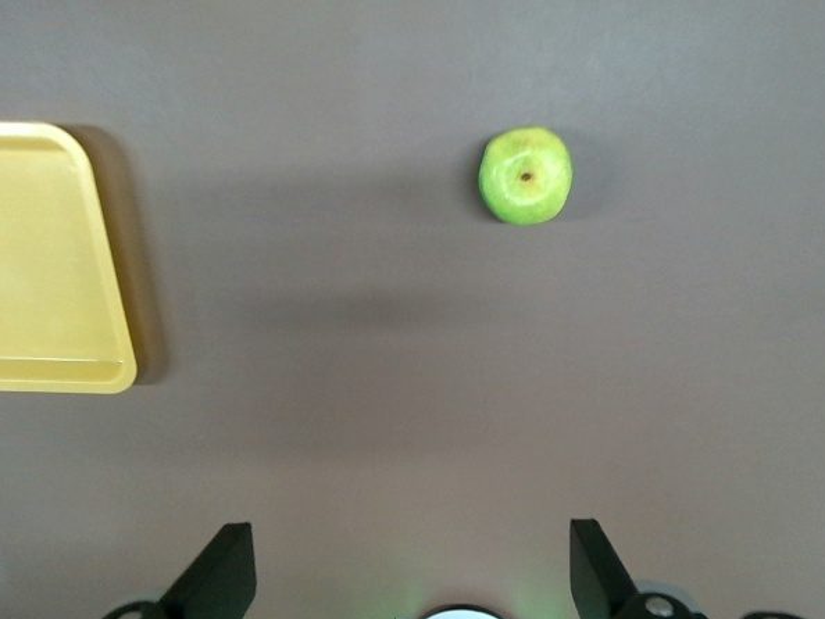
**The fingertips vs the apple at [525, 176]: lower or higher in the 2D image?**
lower

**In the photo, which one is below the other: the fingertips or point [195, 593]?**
point [195, 593]

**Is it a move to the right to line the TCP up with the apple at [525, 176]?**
yes

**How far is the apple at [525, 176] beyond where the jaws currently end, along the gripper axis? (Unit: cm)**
27.0 centimetres

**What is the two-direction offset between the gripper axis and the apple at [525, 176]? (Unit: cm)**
right by 7.4 centimetres, up by 15.2 centimetres

